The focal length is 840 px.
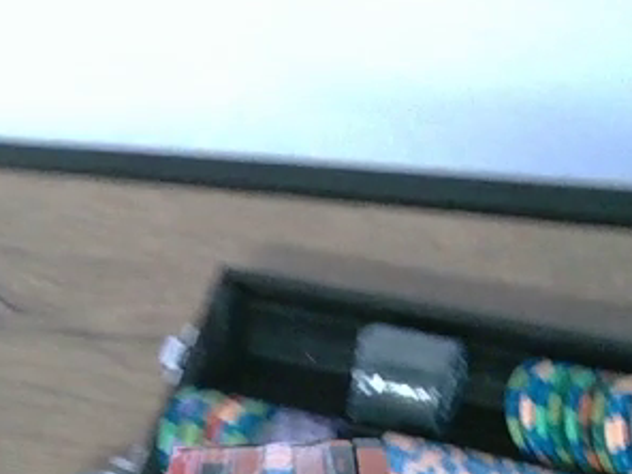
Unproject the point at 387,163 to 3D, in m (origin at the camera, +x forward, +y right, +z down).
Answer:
(0.430, 0.035, -0.036)

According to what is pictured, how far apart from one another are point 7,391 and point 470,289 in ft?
0.71

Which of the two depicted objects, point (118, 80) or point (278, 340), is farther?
point (118, 80)

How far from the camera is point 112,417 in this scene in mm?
359

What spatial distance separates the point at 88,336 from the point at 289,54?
0.523 ft

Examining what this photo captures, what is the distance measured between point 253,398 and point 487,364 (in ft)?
0.32

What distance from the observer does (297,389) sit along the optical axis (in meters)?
0.35

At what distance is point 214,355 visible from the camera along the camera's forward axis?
337 millimetres

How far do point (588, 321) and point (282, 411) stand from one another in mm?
138

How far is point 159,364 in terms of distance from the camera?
37.2cm

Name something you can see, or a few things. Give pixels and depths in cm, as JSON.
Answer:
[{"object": "small black box", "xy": [408, 374], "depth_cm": 30.6}]

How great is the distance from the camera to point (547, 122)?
1.258 ft

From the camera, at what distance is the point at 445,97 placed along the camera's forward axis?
15.09 inches

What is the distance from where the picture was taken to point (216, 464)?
0.297 feet

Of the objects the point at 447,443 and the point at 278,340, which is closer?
the point at 447,443

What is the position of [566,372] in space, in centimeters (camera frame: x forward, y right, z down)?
(30.5, 9.1, 4.9)

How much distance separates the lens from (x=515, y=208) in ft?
1.33
